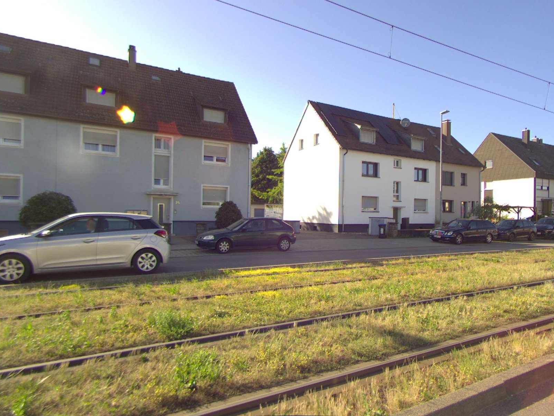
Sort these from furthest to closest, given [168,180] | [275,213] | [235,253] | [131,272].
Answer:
1. [168,180]
2. [275,213]
3. [235,253]
4. [131,272]

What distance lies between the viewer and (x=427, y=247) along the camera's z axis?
54.4 feet

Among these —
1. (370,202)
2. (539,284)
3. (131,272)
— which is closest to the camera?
(539,284)

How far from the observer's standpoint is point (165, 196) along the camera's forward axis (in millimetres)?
21477

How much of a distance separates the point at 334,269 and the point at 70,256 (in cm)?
620

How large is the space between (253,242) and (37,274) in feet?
24.3

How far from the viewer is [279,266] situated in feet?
30.0

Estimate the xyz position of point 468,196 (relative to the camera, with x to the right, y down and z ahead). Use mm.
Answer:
(20152, -1195, 34693)

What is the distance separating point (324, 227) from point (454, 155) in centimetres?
1685

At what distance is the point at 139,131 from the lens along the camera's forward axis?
20.8m

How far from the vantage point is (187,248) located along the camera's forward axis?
888 cm

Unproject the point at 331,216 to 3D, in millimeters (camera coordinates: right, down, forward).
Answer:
(4492, 640, 27957)

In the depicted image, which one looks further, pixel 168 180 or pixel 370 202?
pixel 370 202

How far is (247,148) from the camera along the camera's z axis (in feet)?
77.8

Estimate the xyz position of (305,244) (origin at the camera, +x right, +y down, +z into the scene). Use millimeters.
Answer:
(1452, 1730, 16820)

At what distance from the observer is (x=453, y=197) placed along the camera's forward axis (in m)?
33.6

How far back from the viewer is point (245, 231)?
13.7 meters

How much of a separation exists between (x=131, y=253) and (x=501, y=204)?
40.0 m

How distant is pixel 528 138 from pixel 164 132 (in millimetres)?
54311

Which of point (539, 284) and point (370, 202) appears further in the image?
point (370, 202)

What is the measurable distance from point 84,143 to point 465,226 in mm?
22659

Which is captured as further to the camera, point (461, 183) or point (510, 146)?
point (510, 146)

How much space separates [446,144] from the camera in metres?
36.4
